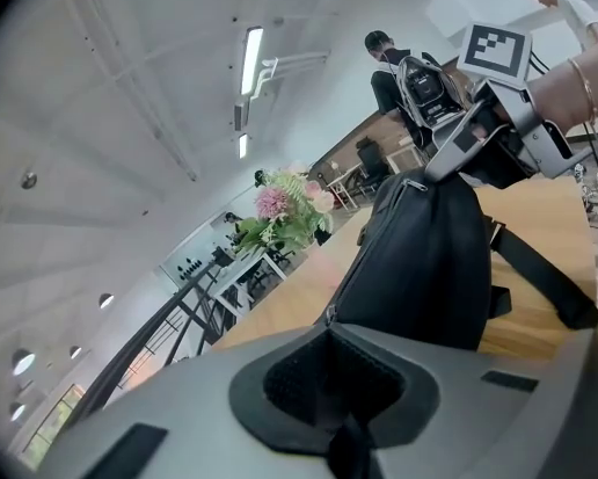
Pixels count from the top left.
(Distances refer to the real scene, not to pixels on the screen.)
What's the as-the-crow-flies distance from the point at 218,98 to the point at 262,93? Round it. around 84 cm
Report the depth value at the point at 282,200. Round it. around 31 cm
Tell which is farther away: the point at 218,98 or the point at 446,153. the point at 218,98
